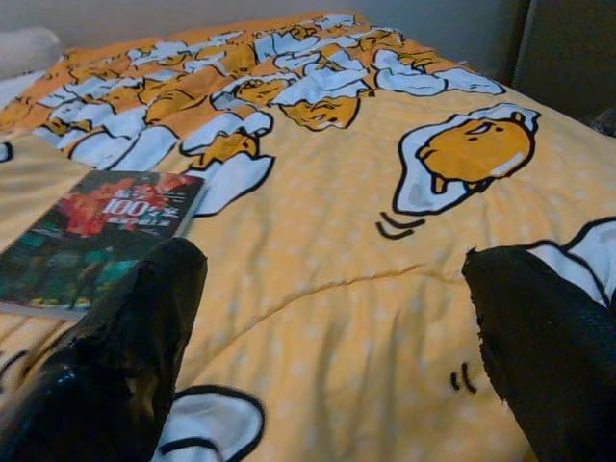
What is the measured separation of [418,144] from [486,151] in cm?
7.4

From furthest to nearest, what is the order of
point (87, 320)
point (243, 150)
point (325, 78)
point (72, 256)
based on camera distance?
point (325, 78) > point (243, 150) > point (72, 256) > point (87, 320)

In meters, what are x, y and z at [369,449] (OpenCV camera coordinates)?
(0.044, 0.151, 0.268)

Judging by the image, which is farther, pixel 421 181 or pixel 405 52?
pixel 405 52

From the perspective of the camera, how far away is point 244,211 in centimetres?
39.2

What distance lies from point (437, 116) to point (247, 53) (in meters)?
0.524

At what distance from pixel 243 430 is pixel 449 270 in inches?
7.68

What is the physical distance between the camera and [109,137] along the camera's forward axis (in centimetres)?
59.9

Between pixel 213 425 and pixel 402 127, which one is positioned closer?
pixel 213 425

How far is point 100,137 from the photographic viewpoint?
598mm

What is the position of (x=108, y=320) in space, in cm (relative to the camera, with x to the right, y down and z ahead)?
(-3.2, 1.5, 6.4)

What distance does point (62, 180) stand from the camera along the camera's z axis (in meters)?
0.431

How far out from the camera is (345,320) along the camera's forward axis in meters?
0.293

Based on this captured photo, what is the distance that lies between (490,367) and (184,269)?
0.075m

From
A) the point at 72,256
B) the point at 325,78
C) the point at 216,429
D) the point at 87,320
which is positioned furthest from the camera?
the point at 325,78

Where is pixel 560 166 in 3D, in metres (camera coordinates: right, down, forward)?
(0.254, -0.061, 0.388)

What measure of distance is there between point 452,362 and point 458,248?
9.4cm

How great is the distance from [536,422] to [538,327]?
0.018m

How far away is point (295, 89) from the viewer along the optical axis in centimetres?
63.9

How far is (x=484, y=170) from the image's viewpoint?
0.401m

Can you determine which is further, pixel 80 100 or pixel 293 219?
pixel 80 100

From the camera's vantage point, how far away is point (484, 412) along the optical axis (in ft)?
0.934

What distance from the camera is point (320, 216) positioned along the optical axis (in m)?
0.377
